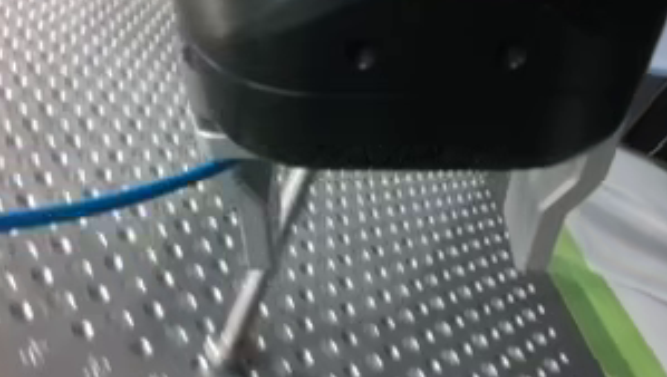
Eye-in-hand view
**Question:** So how far away from us is the spot at pixel [177, 152] in this picture?
**Answer:** Roughly 36.1 cm.

**Question:** So how far away from us is the post at [250, 288] in this picture?
**Answer:** Roughly 23.2 cm.

**Question:** So how far away from us is the spot at pixel [648, 297] in this picture?
**Answer:** Roughly 46.3 cm.

**Question:** So how far away from us is the spot at pixel [621, 206] in this picture?
**Answer:** Roughly 66.8 cm.

**Question:** So how far away from us is the spot at pixel [404, 184] in this picture?
**Answer:** Roughly 45.2 cm.

**Question:** So how far away from us is the spot at pixel [351, 199] in this picture?
**Answer:** Roughly 39.8 cm.

